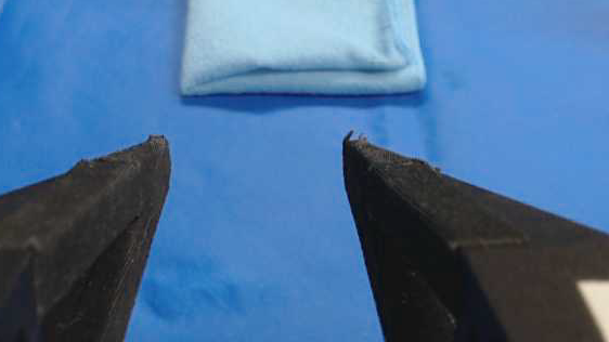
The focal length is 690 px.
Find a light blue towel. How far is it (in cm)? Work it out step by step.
Location: (293, 14)
Edges: (189, 7), (413, 7)
Size in pixels = 413 - 189 = 224 px
Physical size ≈ 14.5 cm
Distance from the camera = focal length · physical size / size in pixels = 690 · 14.5 / 224 = 44.7 cm
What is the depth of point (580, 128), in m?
0.39
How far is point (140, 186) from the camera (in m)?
0.14
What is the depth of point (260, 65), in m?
0.40
